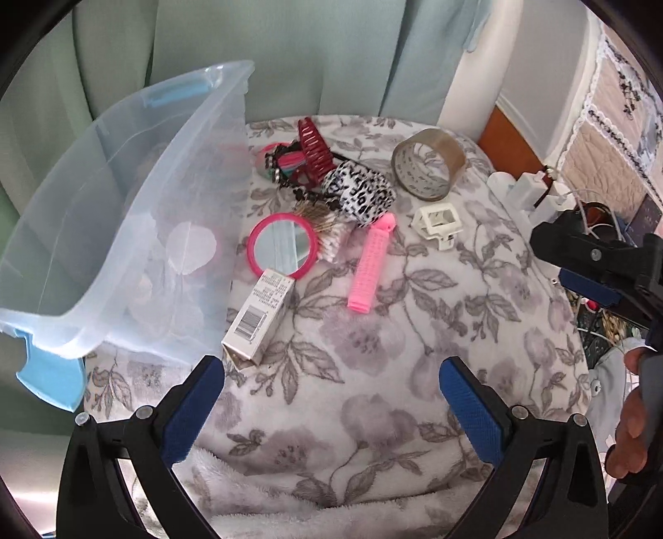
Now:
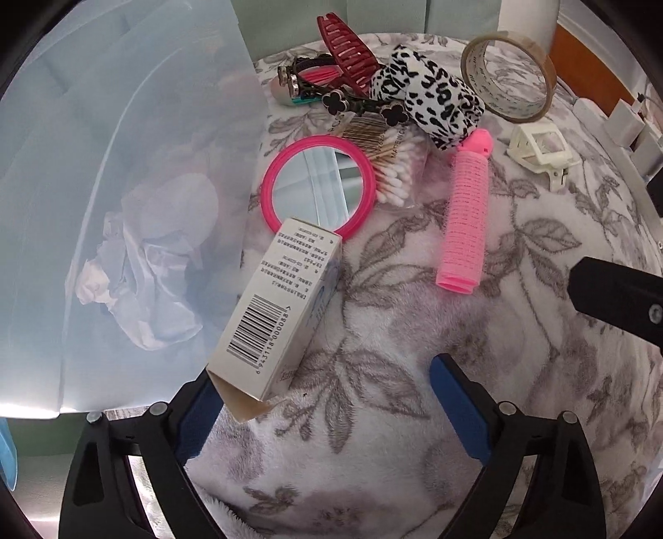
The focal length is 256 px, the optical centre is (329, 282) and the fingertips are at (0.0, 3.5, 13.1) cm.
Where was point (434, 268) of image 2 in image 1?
[347, 298]
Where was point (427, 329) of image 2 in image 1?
[342, 331]
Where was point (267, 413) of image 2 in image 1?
[245, 379]
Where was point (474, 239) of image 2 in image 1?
[370, 282]
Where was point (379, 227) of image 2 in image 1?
[317, 273]
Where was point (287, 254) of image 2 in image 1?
[266, 286]
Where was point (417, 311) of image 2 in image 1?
[336, 321]
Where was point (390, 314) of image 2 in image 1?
[320, 323]
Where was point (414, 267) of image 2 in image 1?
[336, 297]
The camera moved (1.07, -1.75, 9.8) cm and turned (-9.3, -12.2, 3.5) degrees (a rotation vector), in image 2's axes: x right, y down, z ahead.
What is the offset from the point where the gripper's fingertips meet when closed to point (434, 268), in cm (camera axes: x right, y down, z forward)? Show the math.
Match in image 1: (347, 298)
Lens distortion: too large to triangulate
Estimated depth ~ 12.5 cm
Right of the camera ~ 5.4 cm
Down from the camera ~ -0.7 cm
From the fingertips = (right, down, depth) - fingertips = (5.4, -0.7, 12.5) - (0.0, 3.5, 13.1) = (5.4, -4.2, -0.6) cm
Between the fingers? no
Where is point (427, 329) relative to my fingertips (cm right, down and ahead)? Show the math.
Match in image 1: (342, 331)
Lens distortion: small
Without the rotation = (342, 331) rotated by (9.3, 12.2, -3.5) degrees = (399, 287)
Parallax in y = 287 - 329 = -42 px
Pixels from centre = 287 - 282 = 5 px
Depth = (focal length * move down - pixels from centre * move ahead) / parallax = (256 * (-1.75) - 5 * 9.8) / (-42) = (-448 - 49) / (-42) = -497 / (-42) = 11.8 cm
Right of the camera ~ 4.8 cm
Down from the camera ~ 2.3 cm
From the fingertips = (right, down, depth) - fingertips = (4.8, 2.3, 11.8) - (0.0, 3.5, 13.1) = (4.8, -1.2, -1.3) cm
Between the fingers? maybe
